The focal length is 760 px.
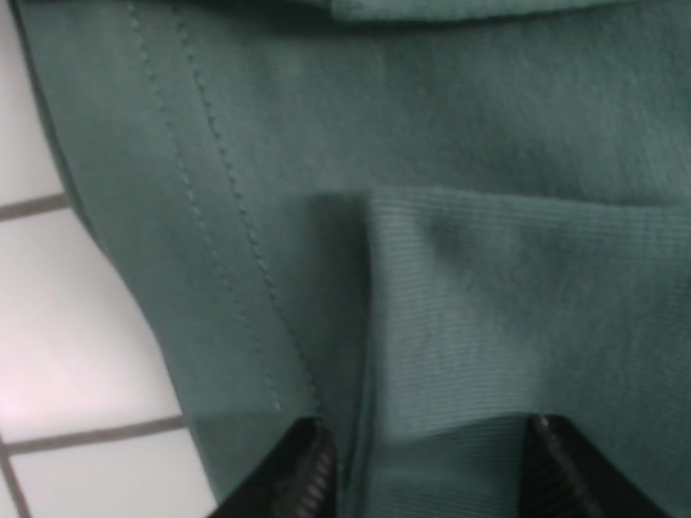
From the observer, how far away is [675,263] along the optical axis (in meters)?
0.10

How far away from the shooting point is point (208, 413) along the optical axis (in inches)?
5.11

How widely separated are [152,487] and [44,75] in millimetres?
74

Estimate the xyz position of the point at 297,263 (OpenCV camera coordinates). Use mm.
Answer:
(-7, 1, 118)

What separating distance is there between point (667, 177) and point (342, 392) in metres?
0.06

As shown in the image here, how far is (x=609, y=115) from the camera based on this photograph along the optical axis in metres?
0.10

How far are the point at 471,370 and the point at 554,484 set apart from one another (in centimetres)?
2.1

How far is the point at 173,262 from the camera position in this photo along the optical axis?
0.12 m

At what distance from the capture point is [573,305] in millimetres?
107

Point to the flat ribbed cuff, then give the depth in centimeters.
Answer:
[572, 305], 10.7 centimeters

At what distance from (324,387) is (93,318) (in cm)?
4.5

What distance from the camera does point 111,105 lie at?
0.12 meters

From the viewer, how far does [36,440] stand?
146mm

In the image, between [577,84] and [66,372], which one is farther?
[66,372]

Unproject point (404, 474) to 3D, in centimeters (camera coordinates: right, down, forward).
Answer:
(0.9, 3.3, 11.6)

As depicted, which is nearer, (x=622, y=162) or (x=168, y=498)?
(x=622, y=162)

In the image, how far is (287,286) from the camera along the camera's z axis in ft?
0.39
